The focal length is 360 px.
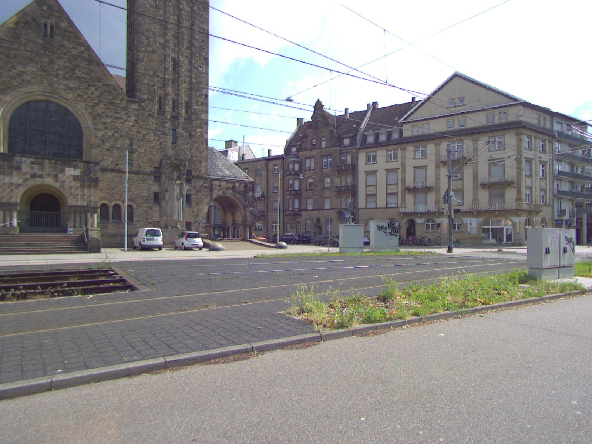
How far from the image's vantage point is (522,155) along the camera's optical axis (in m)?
51.0

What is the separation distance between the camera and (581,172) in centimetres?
6051

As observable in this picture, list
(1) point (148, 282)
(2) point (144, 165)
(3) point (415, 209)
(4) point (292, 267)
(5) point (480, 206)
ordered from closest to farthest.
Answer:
(1) point (148, 282), (4) point (292, 267), (2) point (144, 165), (5) point (480, 206), (3) point (415, 209)

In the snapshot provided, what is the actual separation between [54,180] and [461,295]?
96.4 ft

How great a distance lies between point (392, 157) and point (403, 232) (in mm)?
11823

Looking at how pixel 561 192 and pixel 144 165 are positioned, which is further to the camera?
pixel 561 192

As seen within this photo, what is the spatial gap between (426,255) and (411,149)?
135ft

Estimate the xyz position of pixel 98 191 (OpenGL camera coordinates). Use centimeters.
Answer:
(-1755, 262, -3154)

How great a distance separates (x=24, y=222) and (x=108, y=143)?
30.5ft

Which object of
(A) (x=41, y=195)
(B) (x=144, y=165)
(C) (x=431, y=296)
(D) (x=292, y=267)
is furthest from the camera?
(B) (x=144, y=165)

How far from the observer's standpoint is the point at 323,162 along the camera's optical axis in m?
68.6

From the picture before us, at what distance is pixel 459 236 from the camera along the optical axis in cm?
5380

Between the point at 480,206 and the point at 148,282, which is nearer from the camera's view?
the point at 148,282

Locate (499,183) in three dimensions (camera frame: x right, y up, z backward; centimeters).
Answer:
(2779, 502, -5144)

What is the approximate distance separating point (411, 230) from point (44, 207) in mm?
50185

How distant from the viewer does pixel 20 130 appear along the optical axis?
95.1ft

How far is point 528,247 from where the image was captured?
10549mm

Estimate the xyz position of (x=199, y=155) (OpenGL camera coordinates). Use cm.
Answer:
(-990, 651, -3673)

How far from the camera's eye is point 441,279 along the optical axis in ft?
29.7

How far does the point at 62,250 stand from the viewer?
24690 mm

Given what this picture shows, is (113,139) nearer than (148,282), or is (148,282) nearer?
(148,282)

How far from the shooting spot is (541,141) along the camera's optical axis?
54.2 m

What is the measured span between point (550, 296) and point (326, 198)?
188 ft
